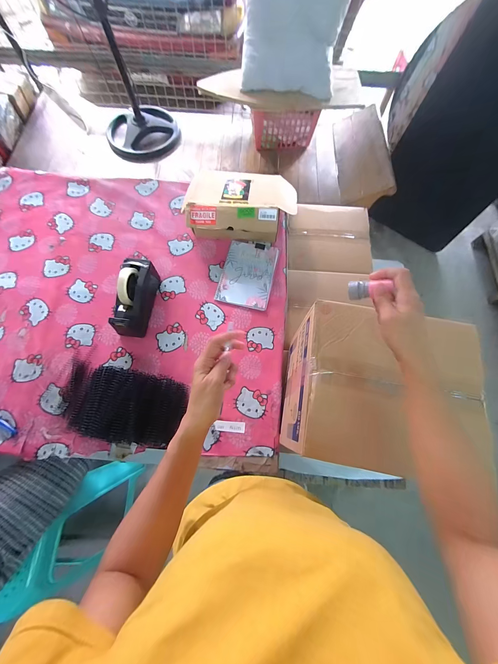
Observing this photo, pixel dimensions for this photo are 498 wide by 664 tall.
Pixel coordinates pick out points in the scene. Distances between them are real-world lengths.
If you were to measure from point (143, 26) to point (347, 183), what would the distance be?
1.416 metres

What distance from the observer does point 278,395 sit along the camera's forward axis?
70.0cm

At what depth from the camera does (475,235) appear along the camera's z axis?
6.778 ft

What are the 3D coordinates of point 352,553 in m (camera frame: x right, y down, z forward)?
(0.083, 0.177, 0.206)

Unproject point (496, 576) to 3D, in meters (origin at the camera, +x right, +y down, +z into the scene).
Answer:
(0.218, 0.215, 0.226)

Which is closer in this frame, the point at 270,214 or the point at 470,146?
the point at 270,214

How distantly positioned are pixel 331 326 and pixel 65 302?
0.787m

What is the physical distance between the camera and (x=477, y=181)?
1586mm

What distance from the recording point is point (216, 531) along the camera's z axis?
23.2 centimetres

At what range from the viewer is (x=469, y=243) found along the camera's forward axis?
2072mm

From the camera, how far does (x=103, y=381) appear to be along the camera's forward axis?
24.41 inches

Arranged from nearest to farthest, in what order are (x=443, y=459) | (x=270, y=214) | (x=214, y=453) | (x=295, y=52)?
(x=443, y=459) < (x=214, y=453) < (x=270, y=214) < (x=295, y=52)

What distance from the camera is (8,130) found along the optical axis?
1.421 metres

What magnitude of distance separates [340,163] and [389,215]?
2.223ft

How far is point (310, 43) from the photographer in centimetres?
127.2

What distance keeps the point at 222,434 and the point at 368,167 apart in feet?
5.249

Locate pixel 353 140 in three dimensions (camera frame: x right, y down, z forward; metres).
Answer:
(0.647, -1.180, 1.588)

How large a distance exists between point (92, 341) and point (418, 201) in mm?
2217

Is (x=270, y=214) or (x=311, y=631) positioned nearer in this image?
(x=311, y=631)

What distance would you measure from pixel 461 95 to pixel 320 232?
4.505ft

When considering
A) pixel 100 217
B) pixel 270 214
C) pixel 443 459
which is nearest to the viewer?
pixel 443 459

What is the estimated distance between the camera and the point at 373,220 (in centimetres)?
205.6

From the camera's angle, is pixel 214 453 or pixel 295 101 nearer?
pixel 214 453
